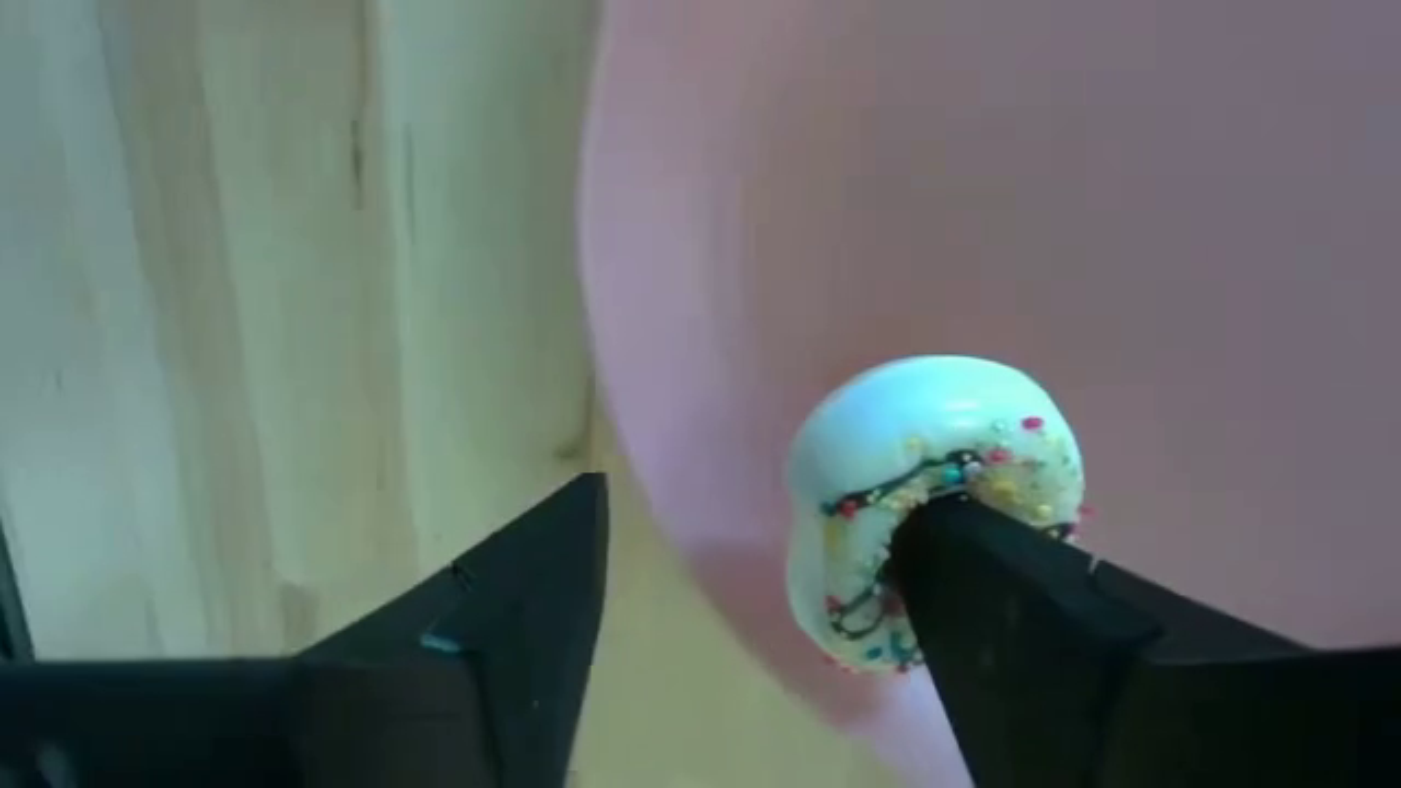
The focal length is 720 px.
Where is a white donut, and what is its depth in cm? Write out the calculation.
Pixel: (942, 425)
Edges: (790, 599), (1040, 390)
Size in the image = √((1040 − 790)² + (599 − 390)²) = 326 px
Physical size ≈ 4.4 cm
Distance = focal length × physical size ÷ size in the image = 720 × 4.4 ÷ 326 = 9.7 cm
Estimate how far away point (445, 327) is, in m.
0.151
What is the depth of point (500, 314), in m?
0.147
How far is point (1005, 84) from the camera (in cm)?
10.9
